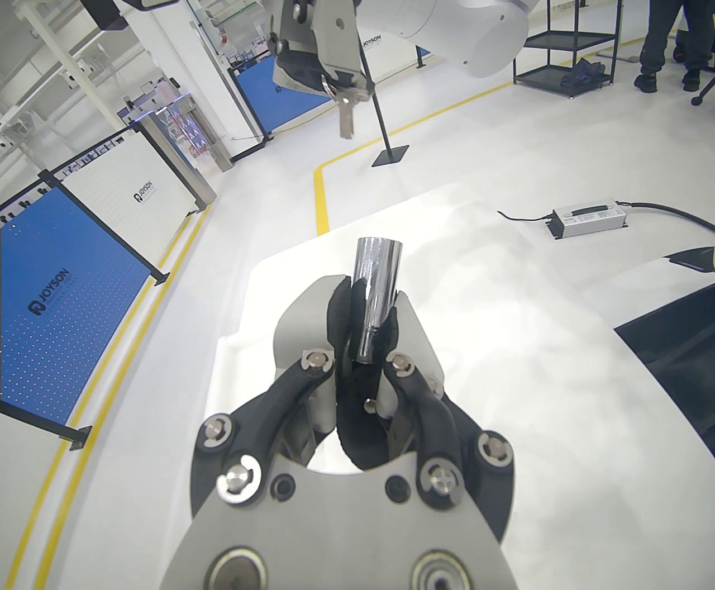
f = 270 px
| farther from camera (point column 66, row 473 vs point column 157, row 175) | point column 157, row 175 |
| farther from camera (point column 495, row 167 vs point column 421, row 69) | point column 421, row 69 |
| farther from camera (point column 291, row 218 vs point column 238, row 99) | point column 238, row 99 |
| real distance point column 66, row 473 to point column 192, row 148 (m) | 4.7 |
| point column 157, row 175 / point column 421, row 69 distance (m) | 4.2 |
| depth reading for point column 192, row 148 (m) | 4.3 |
| straight-line distance point column 495, row 167 to point column 238, row 99 (m) | 4.4 |
